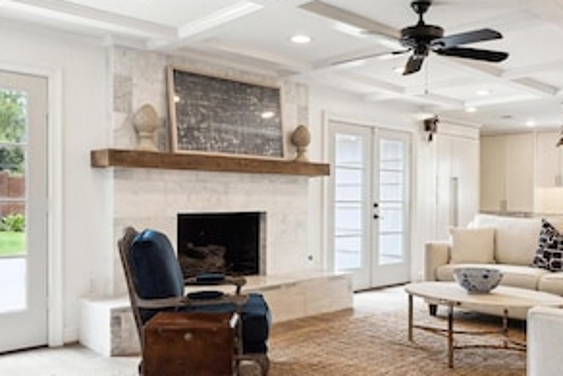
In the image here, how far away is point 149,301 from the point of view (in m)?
3.08

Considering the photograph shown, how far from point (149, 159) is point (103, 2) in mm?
1178

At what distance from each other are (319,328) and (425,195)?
3514 mm

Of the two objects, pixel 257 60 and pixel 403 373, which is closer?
pixel 403 373

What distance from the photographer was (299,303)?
5176 millimetres

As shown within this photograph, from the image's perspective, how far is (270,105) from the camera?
5.67 metres

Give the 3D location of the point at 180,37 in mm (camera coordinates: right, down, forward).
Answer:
(-751, -1123, 4475)

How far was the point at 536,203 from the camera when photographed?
9.03 metres

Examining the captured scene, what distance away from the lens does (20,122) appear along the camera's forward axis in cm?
426

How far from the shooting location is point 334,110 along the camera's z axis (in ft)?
21.4

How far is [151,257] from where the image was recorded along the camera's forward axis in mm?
3117

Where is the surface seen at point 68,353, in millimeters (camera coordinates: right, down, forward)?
(-1498, 1180, 4141)

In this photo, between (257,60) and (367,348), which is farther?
(257,60)

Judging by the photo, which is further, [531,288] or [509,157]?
[509,157]

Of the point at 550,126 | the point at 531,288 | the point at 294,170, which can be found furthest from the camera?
the point at 550,126

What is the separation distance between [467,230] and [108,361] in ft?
11.5

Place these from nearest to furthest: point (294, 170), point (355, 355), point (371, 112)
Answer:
point (355, 355) → point (294, 170) → point (371, 112)

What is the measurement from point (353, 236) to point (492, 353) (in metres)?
3.00

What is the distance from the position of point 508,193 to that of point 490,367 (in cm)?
636

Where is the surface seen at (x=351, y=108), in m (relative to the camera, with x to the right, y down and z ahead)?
(0.83, -0.90, 6.73)

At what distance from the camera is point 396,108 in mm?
7271

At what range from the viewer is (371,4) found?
3.80m

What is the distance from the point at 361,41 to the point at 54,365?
326cm
